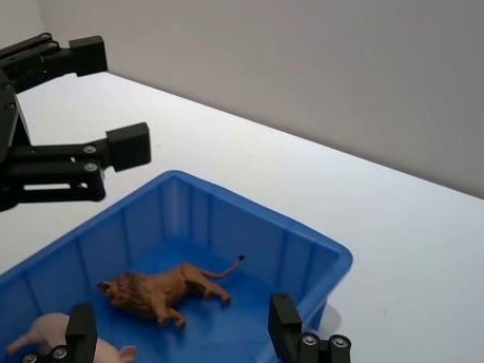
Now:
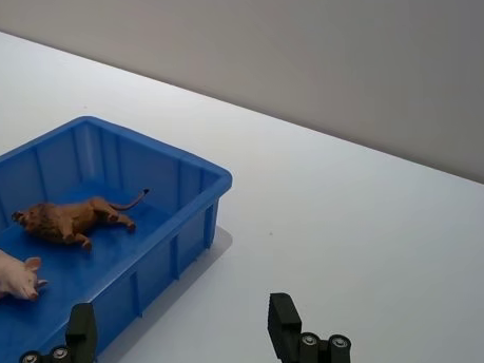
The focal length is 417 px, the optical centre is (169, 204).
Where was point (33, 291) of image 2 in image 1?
out of view
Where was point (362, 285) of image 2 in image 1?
out of view
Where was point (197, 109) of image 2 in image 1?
[279, 149]
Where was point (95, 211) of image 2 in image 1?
[187, 282]
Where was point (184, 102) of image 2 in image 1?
[264, 141]
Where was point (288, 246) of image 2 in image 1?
[409, 331]
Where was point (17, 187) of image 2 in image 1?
[102, 252]
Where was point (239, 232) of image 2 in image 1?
[349, 310]
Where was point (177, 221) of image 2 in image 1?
hidden
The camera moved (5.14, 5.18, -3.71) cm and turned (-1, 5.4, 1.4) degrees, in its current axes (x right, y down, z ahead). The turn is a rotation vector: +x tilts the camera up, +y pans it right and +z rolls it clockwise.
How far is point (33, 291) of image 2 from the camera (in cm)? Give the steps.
Match in image 1: out of view, so can't triangulate
Depth ≈ 30.4 cm
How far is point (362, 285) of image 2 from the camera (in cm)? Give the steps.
Match in image 1: out of view, so can't triangulate
Depth ≈ 34.6 cm
